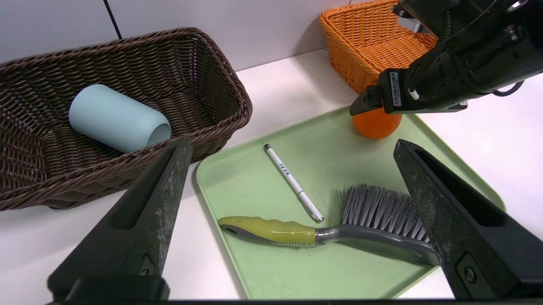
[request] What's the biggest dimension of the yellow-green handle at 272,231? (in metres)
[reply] 0.114 meters.
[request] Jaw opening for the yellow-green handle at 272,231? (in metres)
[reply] 0.026 meters.
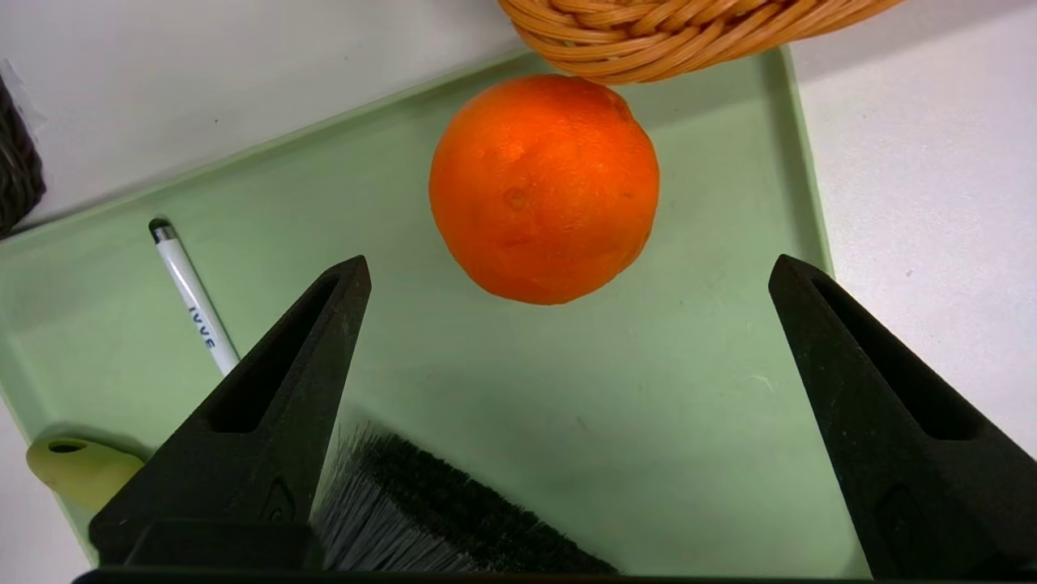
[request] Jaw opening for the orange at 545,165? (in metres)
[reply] 0.066 meters.
